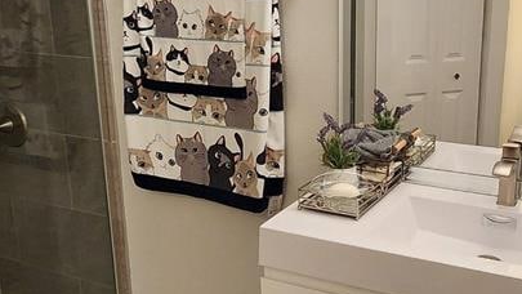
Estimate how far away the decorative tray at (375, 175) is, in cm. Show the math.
Opposite edges: (297, 208), (435, 141)
Real size: about 37.1 cm
Size in the image = sqrt((435 - 297)^2 + (208 - 141)^2) = 153 px
Focal length: about 670 px
Distance from the camera = focal length * real size / size in the image = 670 * 37.1 / 153 = 162.5 cm
